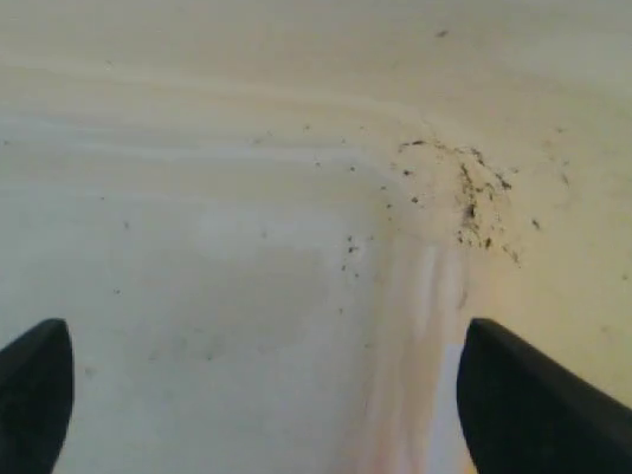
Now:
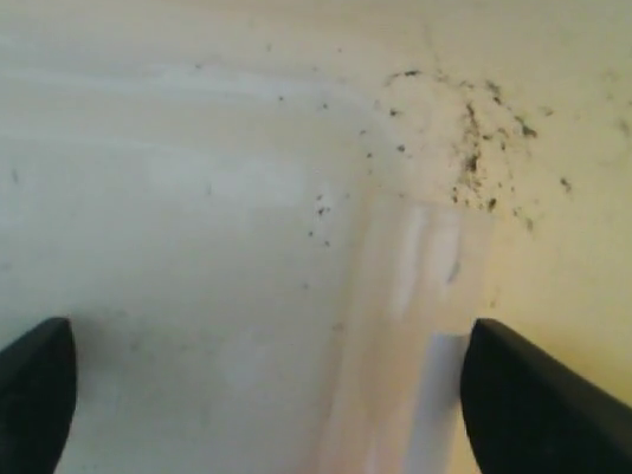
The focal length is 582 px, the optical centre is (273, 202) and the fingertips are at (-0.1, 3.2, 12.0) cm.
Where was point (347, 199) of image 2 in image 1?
[372, 240]
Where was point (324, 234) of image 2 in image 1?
[355, 268]
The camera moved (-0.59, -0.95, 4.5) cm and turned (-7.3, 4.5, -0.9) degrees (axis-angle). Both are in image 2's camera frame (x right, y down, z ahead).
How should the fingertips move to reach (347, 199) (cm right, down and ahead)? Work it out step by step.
Match in image 1: (372, 240)
Lens distortion: small
With the camera's turn undone = (372, 240) rotated by (7.3, -4.5, 0.9) degrees = (325, 167)
Parallax in y = 167 - 199 = -32 px
Pixels from centre = 167 - 202 = -35 px
Depth = (focal length * move down - pixels from centre * move ahead) / parallax = (582 * (-0.95) - (-35) * 4.5) / (-32) = (-552.9 - (-157.5)) / (-32) = -395.4 / (-32) = 12.4 cm
Right of the camera = (x - centre x) * depth / focal length = (347 - 273) * 12.4 / 582 = 1.6 cm
Down from the camera = (y - centre y) * depth / focal length = (199 - 202) * 12.4 / 582 = -0.1 cm
From the fingertips = (right, down, depth) - fingertips = (1.6, -0.1, 12.4) - (-0.1, 3.2, 12.0) = (1.7, -3.3, 0.4) cm
Would the fingertips close on that exact spot? no
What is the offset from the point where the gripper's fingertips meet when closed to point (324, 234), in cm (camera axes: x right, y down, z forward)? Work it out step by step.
Match in image 1: (355, 268)
Lens distortion: small
With the camera's turn undone = (355, 268) rotated by (7.3, -4.5, 0.9) degrees = (308, 194)
Parallax in y = 194 - 234 = -40 px
Pixels from centre = 194 - 202 = -8 px
Depth = (focal length * move down - pixels from centre * move ahead) / parallax = (582 * (-0.95) - (-8) * 4.5) / (-40) = (-552.9 - (-36)) / (-40) = -516.9 / (-40) = 12.9 cm
Right of the camera = (x - centre x) * depth / focal length = (324 - 273) * 12.9 / 582 = 1.1 cm
Down from the camera = (y - centre y) * depth / focal length = (234 - 202) * 12.9 / 582 = 0.7 cm
From the fingertips = (right, down, depth) - fingertips = (1.1, 0.7, 12.9) - (-0.1, 3.2, 12.0) = (1.2, -2.5, 0.9) cm
Would the fingertips close on that exact spot? no
